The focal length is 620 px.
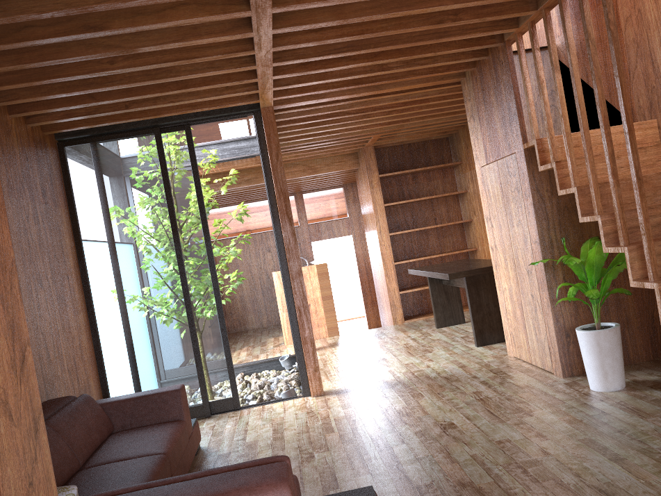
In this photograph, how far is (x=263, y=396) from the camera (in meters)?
5.69

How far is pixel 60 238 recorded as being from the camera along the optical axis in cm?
439

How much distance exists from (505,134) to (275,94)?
169 cm

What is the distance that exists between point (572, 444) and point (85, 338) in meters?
3.37

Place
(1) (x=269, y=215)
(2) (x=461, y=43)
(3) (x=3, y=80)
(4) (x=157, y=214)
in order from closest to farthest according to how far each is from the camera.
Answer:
(3) (x=3, y=80) < (2) (x=461, y=43) < (4) (x=157, y=214) < (1) (x=269, y=215)

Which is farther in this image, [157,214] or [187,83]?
[157,214]

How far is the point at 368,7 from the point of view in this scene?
3.22m

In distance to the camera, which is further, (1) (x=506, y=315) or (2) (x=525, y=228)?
(1) (x=506, y=315)

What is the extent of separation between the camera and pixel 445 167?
26.5 feet

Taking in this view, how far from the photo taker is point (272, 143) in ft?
15.8

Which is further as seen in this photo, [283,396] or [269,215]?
[269,215]

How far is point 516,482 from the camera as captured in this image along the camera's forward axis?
2.66m

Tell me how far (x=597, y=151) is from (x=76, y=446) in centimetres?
348

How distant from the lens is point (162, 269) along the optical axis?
15.6ft

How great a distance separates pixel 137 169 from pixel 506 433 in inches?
128

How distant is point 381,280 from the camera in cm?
817

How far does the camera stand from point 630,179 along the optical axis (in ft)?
11.6

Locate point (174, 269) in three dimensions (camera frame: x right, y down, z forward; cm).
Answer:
(-121, 16, 477)

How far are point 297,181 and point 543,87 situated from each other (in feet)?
17.1

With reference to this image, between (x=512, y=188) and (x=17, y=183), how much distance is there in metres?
3.28

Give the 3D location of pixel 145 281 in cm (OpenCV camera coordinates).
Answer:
(-142, 26, 475)

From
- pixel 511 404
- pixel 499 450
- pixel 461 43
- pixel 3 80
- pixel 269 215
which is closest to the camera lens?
pixel 499 450

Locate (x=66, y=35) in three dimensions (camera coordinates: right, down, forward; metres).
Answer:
(-1.20, -0.96, 2.81)
